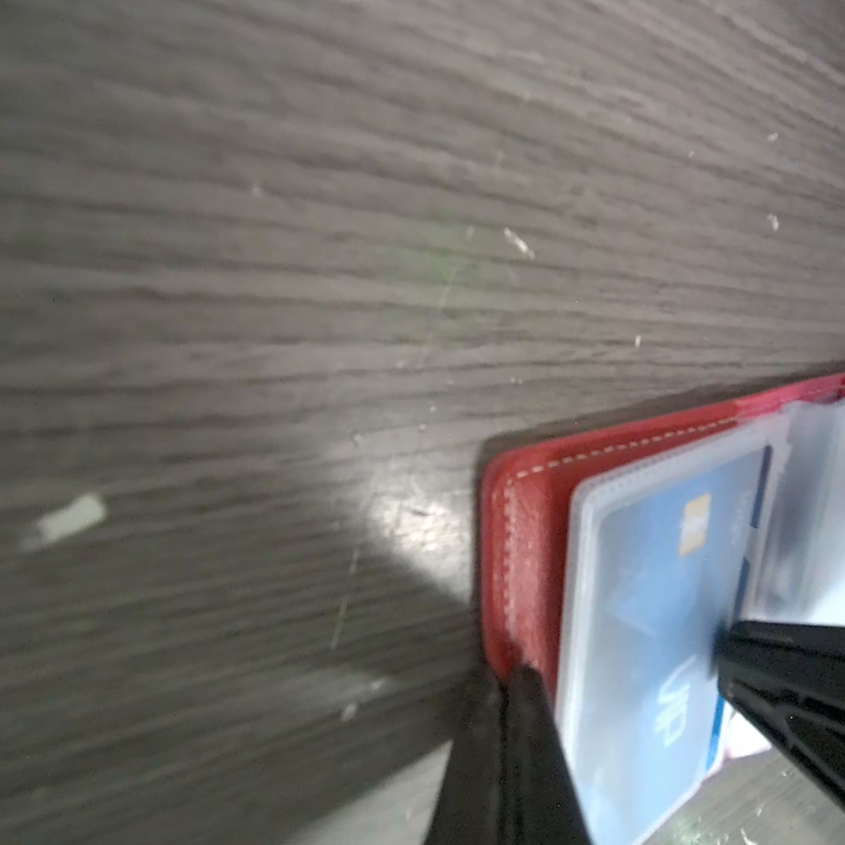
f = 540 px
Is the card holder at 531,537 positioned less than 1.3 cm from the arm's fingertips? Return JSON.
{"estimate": false}
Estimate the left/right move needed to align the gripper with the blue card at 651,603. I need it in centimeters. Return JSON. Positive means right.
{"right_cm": 3.1}
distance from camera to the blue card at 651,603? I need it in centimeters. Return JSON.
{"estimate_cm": 10.2}
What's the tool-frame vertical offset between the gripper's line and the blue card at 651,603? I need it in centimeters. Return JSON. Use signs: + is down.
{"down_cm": -1.0}
